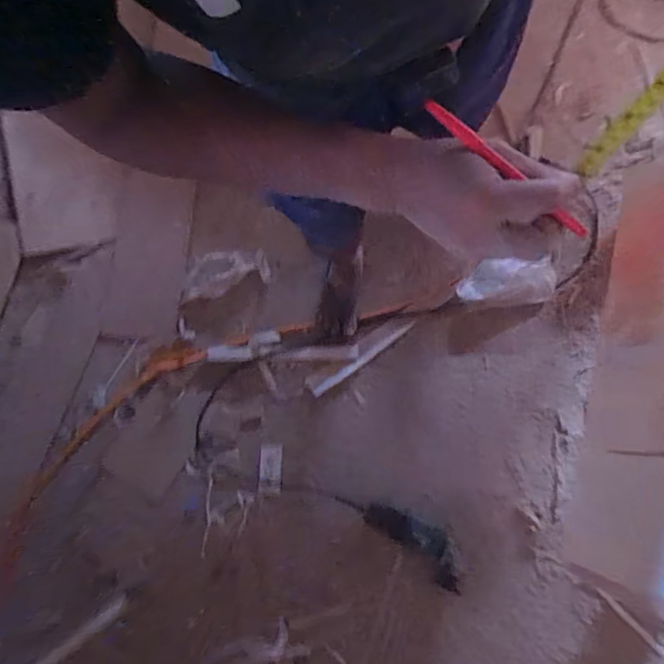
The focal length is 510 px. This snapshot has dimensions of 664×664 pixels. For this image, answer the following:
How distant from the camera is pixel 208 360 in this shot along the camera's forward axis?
1.320 metres

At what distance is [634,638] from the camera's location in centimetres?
108.4

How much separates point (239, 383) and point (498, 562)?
732 millimetres

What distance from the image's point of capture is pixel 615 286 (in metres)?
0.661

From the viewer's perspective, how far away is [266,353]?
1.293 meters

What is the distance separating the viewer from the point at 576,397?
120.1 cm

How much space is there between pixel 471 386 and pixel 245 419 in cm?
56.3

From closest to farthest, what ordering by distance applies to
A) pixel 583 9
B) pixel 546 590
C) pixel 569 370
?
pixel 546 590 < pixel 569 370 < pixel 583 9

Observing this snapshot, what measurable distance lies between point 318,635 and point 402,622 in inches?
7.38

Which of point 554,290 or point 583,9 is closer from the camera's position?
point 554,290

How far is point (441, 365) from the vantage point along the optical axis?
126.5 cm

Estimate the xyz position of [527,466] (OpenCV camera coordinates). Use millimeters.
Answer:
(453, 312, 1179)

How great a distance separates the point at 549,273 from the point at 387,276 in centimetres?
39.6

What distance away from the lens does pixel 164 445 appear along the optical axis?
124.7 centimetres

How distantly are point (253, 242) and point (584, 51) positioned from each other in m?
1.084

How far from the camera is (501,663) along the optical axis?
1.075m

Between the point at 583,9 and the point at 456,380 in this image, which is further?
the point at 583,9

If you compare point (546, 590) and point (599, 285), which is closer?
point (546, 590)

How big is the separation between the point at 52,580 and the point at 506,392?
1049 millimetres

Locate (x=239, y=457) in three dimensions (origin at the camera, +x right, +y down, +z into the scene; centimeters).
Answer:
(-23.0, 31.0, 126.0)

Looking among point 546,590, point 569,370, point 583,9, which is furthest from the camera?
point 583,9

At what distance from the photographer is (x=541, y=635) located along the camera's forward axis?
1086mm

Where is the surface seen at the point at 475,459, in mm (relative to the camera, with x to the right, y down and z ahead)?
(339, 301, 1201)
